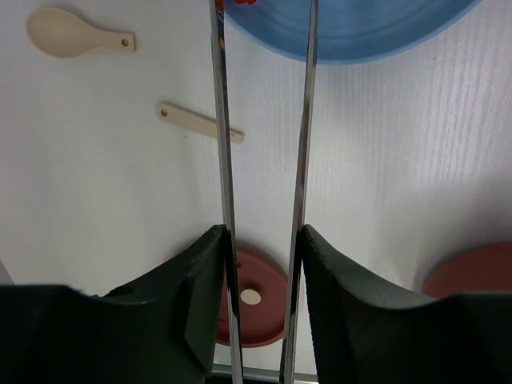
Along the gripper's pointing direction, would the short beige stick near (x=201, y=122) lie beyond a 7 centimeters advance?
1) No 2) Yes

2)

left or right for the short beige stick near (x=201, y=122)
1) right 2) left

2)

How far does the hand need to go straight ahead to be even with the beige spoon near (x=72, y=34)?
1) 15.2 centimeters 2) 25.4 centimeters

1)

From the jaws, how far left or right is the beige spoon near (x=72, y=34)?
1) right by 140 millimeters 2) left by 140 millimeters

2)

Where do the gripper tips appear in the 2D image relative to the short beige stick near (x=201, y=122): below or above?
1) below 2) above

1)

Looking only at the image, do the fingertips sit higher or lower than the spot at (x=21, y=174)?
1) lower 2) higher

1)

